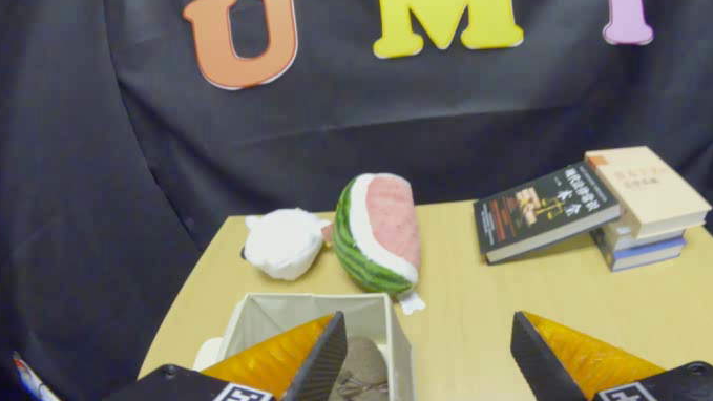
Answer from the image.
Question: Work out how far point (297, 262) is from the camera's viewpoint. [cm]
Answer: I'd estimate 62.0 centimeters.

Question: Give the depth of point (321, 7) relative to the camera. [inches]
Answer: I'd say 26.9 inches.

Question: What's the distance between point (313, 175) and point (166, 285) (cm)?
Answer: Close to 66.7 centimeters.

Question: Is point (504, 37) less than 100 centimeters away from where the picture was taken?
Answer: yes

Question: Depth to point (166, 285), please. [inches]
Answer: The camera is 37.7 inches from point (166, 285).

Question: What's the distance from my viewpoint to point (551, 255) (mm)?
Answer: Maybe 560 millimeters.

